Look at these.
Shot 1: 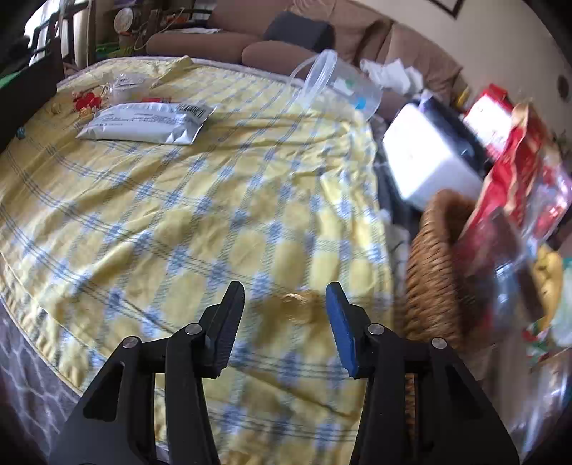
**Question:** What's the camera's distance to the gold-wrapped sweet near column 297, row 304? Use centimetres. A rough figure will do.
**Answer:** 15

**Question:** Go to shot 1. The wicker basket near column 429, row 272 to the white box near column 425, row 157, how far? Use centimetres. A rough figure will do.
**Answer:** 16

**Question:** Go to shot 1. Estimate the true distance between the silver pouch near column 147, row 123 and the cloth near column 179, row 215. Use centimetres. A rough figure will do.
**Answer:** 13

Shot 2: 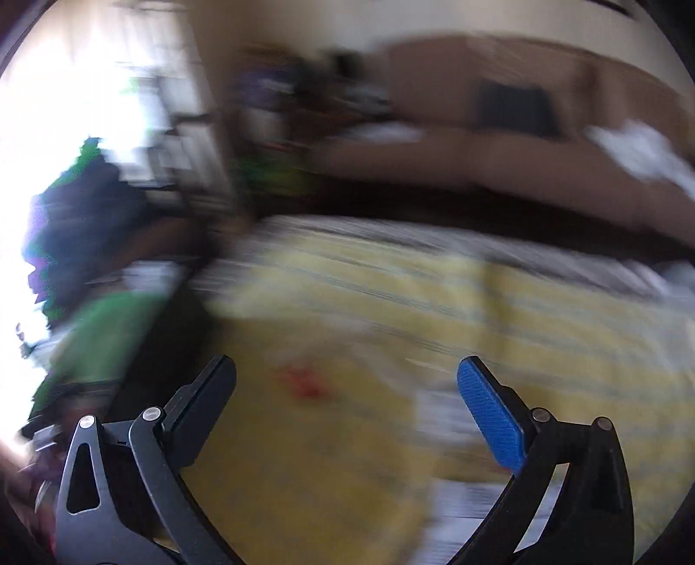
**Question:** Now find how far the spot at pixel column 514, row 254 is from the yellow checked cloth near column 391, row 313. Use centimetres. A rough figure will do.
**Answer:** 21

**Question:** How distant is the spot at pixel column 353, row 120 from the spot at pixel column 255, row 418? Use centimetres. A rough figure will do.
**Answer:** 125

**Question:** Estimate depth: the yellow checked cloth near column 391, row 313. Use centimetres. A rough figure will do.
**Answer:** 31

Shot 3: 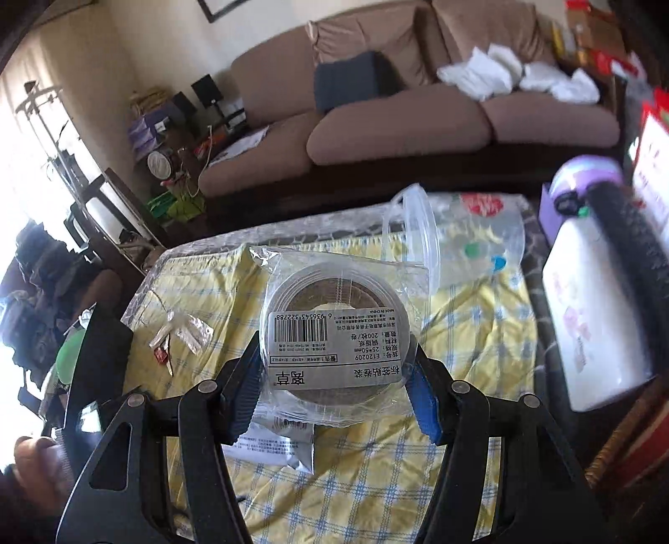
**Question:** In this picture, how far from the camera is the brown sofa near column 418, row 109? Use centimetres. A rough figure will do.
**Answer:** 73

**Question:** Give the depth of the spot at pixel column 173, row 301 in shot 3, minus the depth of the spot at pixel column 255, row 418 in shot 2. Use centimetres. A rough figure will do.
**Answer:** 23

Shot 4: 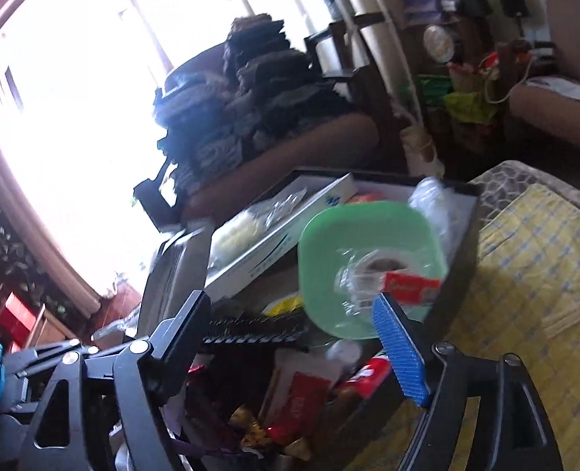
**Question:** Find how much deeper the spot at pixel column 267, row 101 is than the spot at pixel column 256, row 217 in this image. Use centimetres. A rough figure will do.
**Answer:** 50

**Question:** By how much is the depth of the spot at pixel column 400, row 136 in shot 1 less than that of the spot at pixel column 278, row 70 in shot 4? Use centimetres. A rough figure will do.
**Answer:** 52

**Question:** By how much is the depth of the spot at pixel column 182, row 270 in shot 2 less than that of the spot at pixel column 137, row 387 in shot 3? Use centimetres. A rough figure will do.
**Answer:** 6

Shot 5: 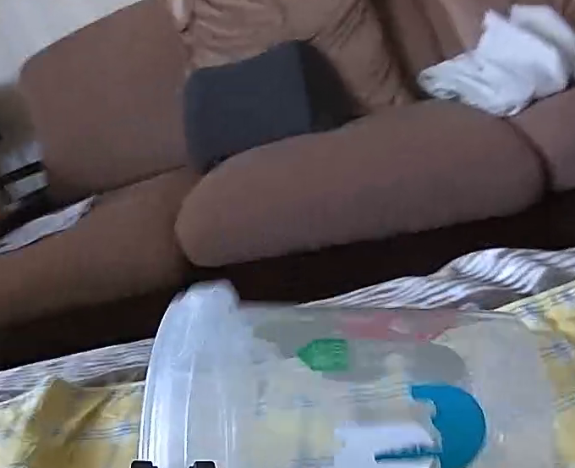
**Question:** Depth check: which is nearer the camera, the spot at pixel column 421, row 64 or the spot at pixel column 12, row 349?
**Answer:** spot at pixel column 12, row 349

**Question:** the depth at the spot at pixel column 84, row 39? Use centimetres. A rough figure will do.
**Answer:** 144

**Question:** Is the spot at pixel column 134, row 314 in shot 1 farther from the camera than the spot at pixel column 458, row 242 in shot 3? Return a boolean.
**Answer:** false

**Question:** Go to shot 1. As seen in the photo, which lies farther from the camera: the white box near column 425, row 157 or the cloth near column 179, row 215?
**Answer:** white box

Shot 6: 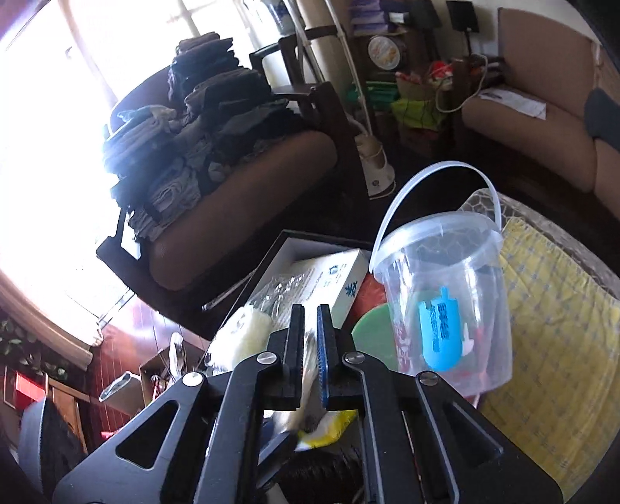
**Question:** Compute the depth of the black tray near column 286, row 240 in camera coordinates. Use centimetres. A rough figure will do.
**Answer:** 32

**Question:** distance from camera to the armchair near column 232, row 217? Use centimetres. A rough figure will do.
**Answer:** 64

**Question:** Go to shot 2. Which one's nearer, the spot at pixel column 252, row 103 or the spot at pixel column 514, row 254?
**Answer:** spot at pixel column 514, row 254

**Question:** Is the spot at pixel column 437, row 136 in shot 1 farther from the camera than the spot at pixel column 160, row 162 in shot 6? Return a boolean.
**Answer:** false

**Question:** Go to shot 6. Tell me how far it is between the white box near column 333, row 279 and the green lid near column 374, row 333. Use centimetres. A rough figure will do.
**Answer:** 8

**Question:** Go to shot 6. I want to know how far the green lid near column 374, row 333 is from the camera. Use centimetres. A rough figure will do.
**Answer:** 18

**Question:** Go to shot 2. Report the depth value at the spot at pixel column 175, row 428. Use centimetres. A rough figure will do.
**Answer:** 6

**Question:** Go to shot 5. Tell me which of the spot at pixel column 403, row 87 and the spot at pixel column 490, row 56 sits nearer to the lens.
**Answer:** spot at pixel column 490, row 56

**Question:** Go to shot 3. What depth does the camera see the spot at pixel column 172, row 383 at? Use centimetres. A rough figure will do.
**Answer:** 33

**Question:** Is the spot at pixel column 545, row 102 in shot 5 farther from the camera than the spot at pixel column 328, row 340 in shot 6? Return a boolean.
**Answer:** true

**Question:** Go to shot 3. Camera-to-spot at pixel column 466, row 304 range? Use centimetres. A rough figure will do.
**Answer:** 26

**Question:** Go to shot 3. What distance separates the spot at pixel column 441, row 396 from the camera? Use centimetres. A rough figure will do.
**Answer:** 7

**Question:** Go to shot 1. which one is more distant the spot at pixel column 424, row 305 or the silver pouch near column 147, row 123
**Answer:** silver pouch near column 147, row 123

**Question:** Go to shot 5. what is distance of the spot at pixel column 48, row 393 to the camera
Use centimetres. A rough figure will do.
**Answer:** 33

